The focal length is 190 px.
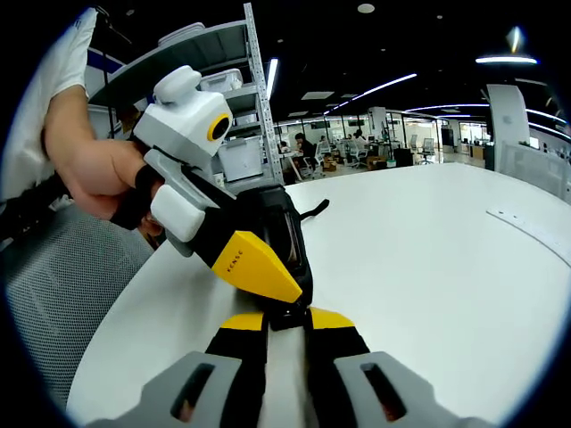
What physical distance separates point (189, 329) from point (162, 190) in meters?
0.111

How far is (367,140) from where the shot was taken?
4756mm

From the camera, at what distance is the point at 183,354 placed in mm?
95

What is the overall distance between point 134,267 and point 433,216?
0.483 meters

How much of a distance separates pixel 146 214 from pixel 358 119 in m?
6.223

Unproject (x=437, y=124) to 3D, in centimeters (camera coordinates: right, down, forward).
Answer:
(494.1, -320.2, 418.1)

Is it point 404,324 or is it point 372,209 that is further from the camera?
point 372,209

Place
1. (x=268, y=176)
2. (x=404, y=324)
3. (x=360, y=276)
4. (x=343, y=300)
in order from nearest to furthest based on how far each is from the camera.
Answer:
(x=404, y=324) < (x=343, y=300) < (x=360, y=276) < (x=268, y=176)

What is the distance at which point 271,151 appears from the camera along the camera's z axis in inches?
37.35

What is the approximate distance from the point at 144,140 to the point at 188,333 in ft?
0.504

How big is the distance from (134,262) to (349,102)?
6331 mm

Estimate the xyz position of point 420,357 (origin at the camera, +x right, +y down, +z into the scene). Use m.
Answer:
(0.076, 0.079, 0.067)

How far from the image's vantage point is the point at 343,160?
5046mm

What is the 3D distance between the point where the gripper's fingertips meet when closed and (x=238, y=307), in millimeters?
49

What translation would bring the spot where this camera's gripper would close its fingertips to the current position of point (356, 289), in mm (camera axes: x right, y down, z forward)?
(50, -7, 12)

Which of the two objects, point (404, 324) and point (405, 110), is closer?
point (404, 324)

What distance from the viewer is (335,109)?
5059 mm

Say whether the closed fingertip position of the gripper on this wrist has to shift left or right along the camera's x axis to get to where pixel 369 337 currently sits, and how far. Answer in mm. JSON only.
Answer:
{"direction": "right", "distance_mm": 46}

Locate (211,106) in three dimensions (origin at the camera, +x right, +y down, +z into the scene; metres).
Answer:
(-0.059, -0.086, 0.115)

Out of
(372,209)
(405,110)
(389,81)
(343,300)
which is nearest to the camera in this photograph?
(343,300)

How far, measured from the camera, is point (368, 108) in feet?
16.101

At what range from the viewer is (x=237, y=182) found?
44.18 inches

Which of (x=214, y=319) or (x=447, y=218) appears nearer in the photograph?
(x=214, y=319)

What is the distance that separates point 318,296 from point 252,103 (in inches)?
52.67

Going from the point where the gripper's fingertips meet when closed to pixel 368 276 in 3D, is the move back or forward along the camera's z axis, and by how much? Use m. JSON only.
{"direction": "forward", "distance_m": 0.021}

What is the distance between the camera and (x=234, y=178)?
1.160 metres

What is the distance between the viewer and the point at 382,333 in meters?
0.093
